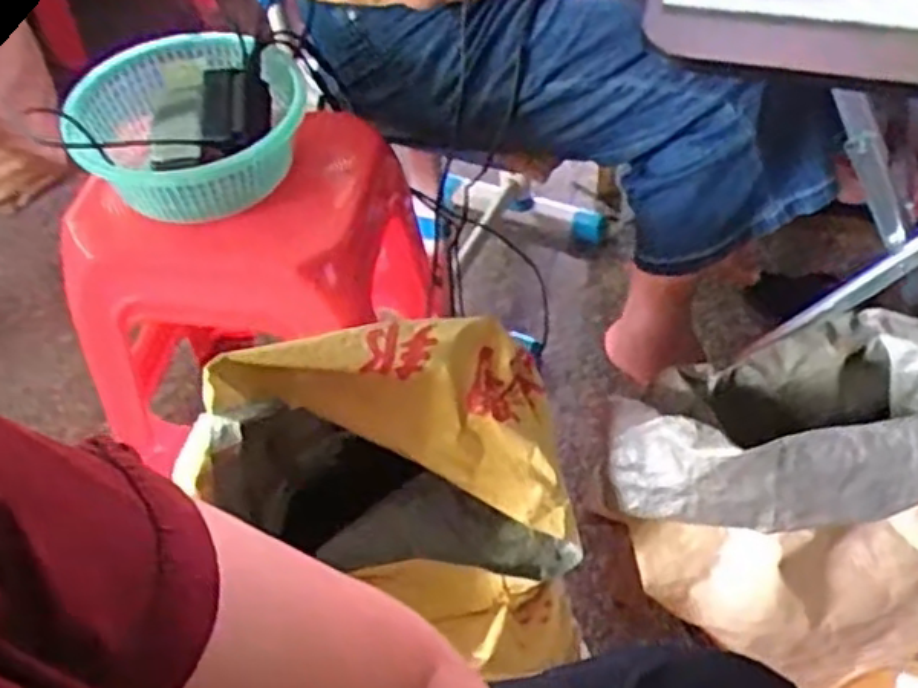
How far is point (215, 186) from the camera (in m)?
0.912
